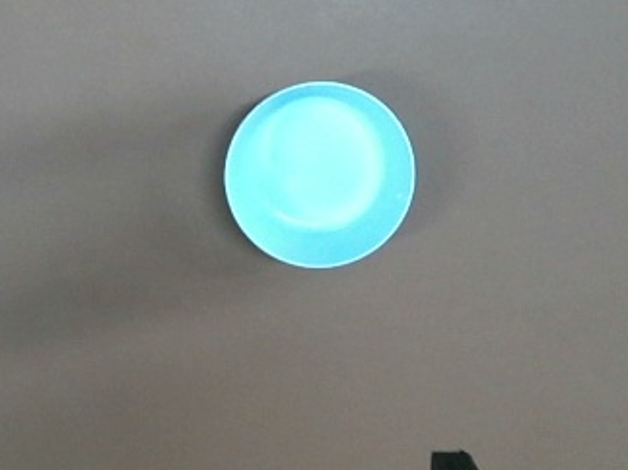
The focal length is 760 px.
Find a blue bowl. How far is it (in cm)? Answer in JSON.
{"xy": [319, 175], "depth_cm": 51.7}
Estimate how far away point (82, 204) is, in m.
0.53
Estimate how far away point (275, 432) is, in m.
0.56
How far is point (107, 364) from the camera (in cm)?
54.9
